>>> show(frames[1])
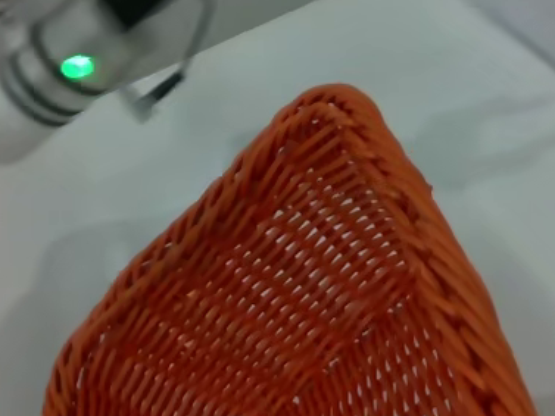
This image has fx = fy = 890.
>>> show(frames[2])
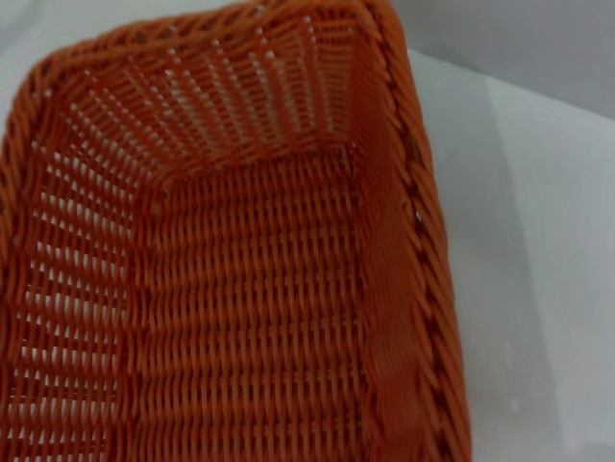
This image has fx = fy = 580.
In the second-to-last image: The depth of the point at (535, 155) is 60.0 cm.
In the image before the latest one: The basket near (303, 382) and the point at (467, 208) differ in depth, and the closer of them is the basket near (303, 382).
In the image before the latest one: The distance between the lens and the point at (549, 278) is 51.8 cm.
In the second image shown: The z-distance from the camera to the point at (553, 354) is 27.4 cm.
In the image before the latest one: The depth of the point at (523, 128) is 62.6 cm.
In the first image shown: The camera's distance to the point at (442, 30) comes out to 76.0 cm.
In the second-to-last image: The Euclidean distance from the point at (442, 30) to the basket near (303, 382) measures 38.1 cm.
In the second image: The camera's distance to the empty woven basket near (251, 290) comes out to 32.6 cm.
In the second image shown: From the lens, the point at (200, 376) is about 32.0 cm away.
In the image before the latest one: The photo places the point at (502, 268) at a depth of 53.7 cm.
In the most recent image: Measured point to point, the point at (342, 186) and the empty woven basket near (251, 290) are 7.9 cm apart.
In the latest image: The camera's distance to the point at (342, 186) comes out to 33.5 cm.
